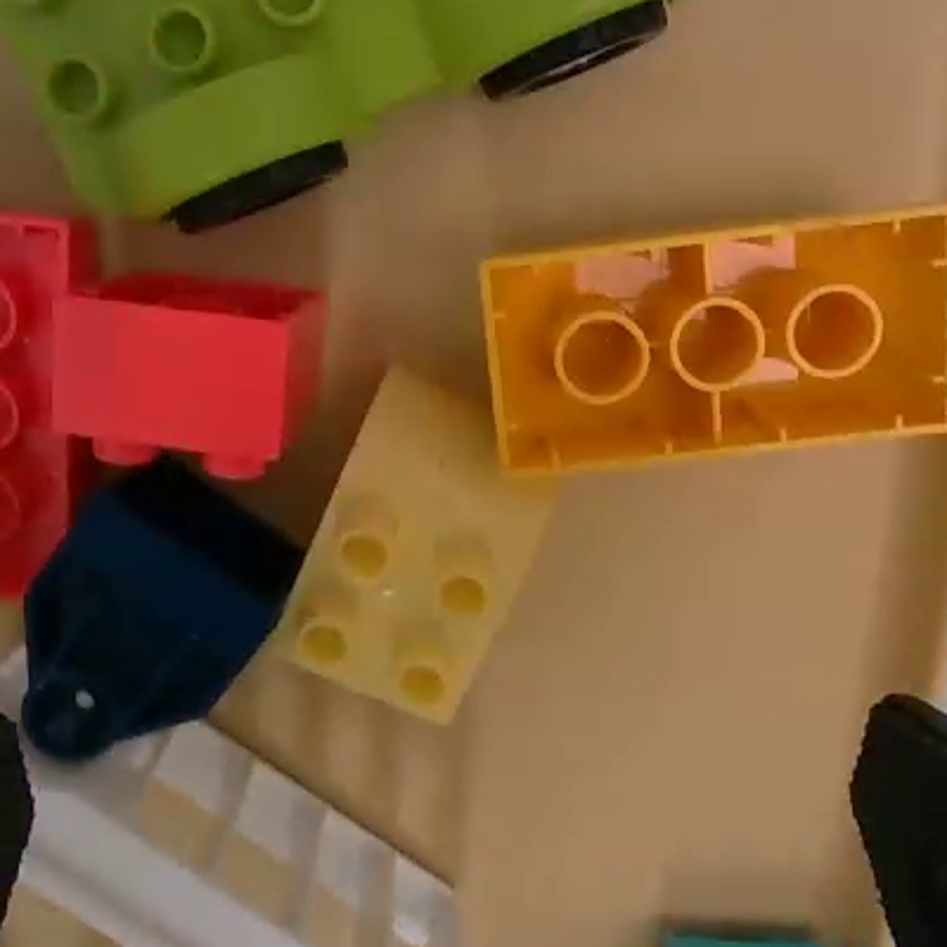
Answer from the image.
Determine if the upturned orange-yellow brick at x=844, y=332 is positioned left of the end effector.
no

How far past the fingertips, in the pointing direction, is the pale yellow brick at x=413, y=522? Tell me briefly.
Close to 5.1 centimeters.

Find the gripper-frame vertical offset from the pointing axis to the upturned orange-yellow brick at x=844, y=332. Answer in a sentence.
Move 2.6 centimeters up.

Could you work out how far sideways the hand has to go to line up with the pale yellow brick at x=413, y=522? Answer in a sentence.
It comes to 0.4 centimeters left.

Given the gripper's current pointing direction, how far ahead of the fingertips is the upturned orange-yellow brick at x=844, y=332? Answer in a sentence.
The upturned orange-yellow brick at x=844, y=332 is 5.5 centimeters ahead.

